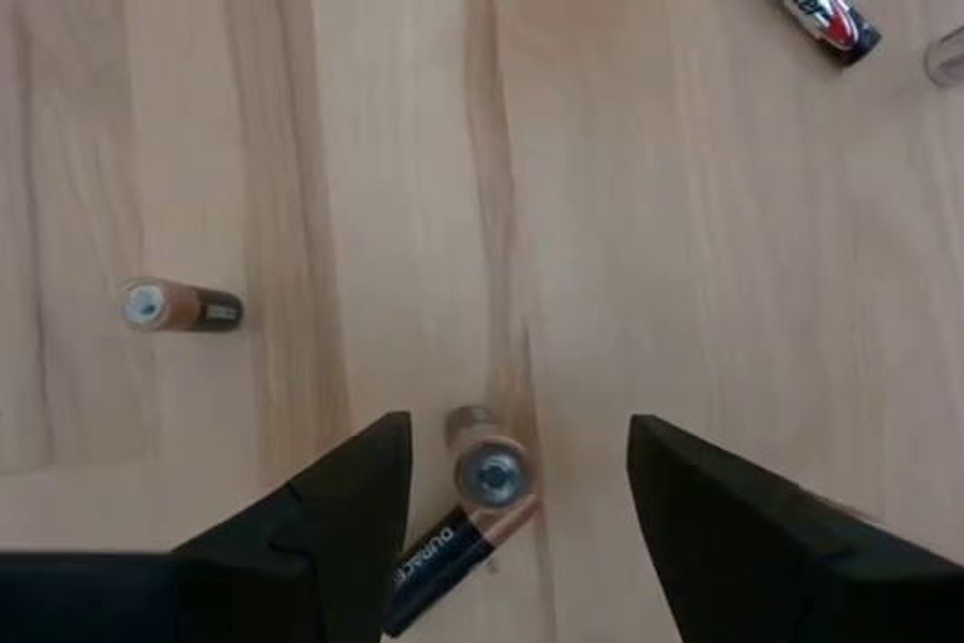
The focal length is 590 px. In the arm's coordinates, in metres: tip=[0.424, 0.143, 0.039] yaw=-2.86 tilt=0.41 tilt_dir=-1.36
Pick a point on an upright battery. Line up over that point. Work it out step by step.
Upright battery: at (483, 476)
Going straight down, the gripper lands at: (507, 411)
Offset right in the picture ≈ -0.008 m
Offset up in the picture ≈ -0.006 m
Picture right, in the arm's axes = (cos(yaw), sin(yaw)) = (cos(-2.86), sin(-2.86)) = (-0.961, -0.278)
Picture up, in the arm's axes = (-sin(yaw), cos(yaw)) = (0.278, -0.961)
Move = offset right * picture right + offset up * picture up = -0.008 * (-0.961, -0.278) + (-0.006) * (0.278, -0.961) = (0.006, 0.008) m
Target = tip + move = (0.424, 0.143) + (0.006, 0.008) = (0.430, 0.151) m
Distance to move = sqrt(0.006^2 + 0.008^2) = 0.010 m
Lined up before the move (within 0.02 m)? 0.010 < 0.02, so yes
